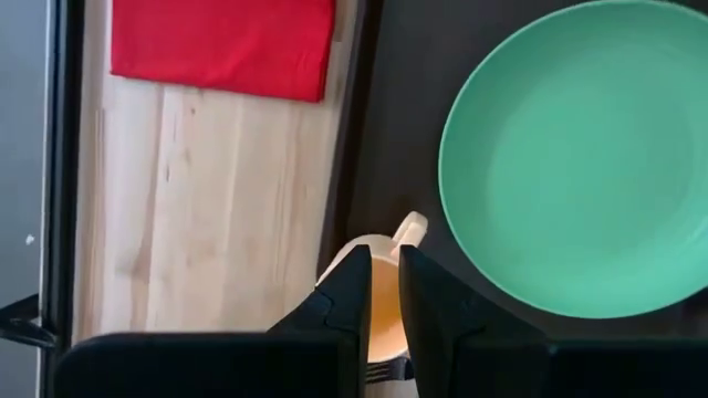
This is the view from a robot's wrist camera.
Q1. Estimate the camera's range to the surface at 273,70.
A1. ~13.3 inches

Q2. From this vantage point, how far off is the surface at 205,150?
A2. ~14.5 inches

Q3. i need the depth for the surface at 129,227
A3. ~15.4 inches

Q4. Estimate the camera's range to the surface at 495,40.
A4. ~12.4 inches

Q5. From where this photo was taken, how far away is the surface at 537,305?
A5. ~11.8 inches

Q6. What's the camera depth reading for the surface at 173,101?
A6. ~14.4 inches

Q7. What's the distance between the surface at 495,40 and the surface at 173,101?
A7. ~12.5 inches

